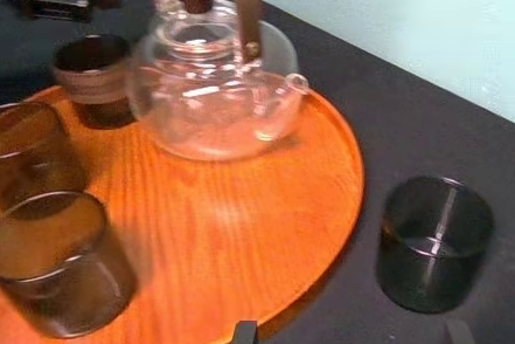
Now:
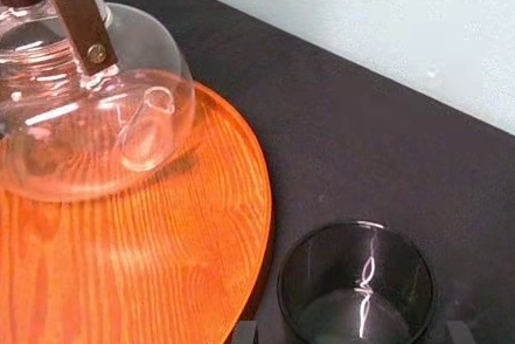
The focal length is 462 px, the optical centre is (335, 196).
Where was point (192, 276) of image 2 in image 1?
[301, 219]
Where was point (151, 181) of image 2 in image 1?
[264, 152]
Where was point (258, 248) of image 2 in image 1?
[351, 203]
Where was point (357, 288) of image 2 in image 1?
[431, 237]
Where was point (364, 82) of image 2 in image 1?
[429, 93]
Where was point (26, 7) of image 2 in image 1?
[197, 14]
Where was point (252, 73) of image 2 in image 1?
[338, 79]
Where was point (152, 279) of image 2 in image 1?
[271, 218]
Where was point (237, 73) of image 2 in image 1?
[325, 79]
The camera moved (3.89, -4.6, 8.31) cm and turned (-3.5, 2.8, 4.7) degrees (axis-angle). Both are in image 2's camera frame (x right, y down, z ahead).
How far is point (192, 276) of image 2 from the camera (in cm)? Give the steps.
Same point in image 1: (301, 219)
Lens distortion: small
Without the rotation = (301, 219) rotated by (3.5, -2.8, -4.7) degrees = (279, 194)
Disparity in x = 279 - 192 = 87 px
Pixels from centre = 279 - 335 = -56 px
Depth = (focal length * move right - pixels from centre * move ahead) / disparity = (462 * 3.89 - (-56) * 8.31) / 87 = (1797.18 - (-465.36)) / 87 = 2262.54 / 87 = 26.0 cm
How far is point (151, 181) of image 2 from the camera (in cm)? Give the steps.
Same point in image 1: (264, 152)
Lens distortion: small
Without the rotation = (264, 152) rotated by (3.5, -2.8, -4.7) degrees = (235, 130)
Disparity in x = 235 - 151 = 84 px
Pixels from centre = 235 - 335 = -100 px
Depth = (focal length * move right - pixels from centre * move ahead) / disparity = (462 * 3.89 - (-100) * 8.31) / 84 = (1797.18 - (-831)) / 84 = 2628.18 / 84 = 31.3 cm
